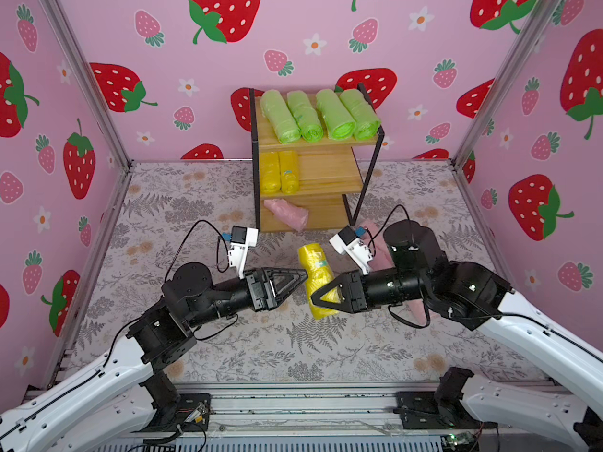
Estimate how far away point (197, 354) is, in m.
0.831
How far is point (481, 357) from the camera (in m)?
0.828
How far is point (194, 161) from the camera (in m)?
1.242
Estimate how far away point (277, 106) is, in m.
0.822
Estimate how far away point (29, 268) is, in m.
0.788
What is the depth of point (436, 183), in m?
1.184
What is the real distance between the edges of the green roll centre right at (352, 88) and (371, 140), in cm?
14.8
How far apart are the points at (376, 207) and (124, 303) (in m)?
0.782
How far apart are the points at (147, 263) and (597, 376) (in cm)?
93.4
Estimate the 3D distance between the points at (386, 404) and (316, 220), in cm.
49.7
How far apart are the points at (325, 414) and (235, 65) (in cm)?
90.3
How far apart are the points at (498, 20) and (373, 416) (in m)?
1.006
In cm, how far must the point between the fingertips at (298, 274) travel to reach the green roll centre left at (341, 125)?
35.0
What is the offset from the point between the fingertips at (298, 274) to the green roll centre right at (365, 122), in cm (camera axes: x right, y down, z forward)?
15.8, -30.4, 13.9
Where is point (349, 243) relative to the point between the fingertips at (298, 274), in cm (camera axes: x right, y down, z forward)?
8.9, -5.7, -1.7
